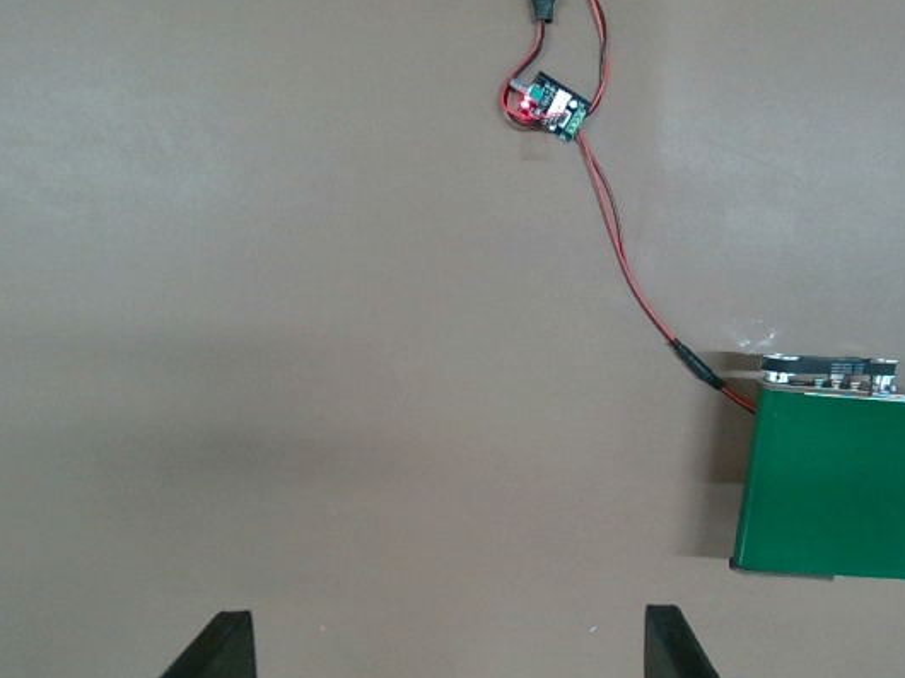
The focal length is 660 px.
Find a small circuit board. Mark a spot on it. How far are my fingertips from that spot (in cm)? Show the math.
Where the fingertips would meet: at (453, 623), depth ≈ 16.4 cm
Small circuit board: at (552, 105), depth ≈ 51.9 cm
Forward = object depth - fingertip depth = 51.9 - 16.4 = 35.5 cm
Right of the fingertips ≈ 5.5 cm
Down from the fingertips ≈ -27.3 cm
Total distance = √(forward² + right² + down²) = √(35.5² + 5.5² + (-27.3)²) = 45.1 cm
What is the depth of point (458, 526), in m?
0.594
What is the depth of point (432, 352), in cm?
56.5
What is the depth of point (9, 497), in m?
0.582
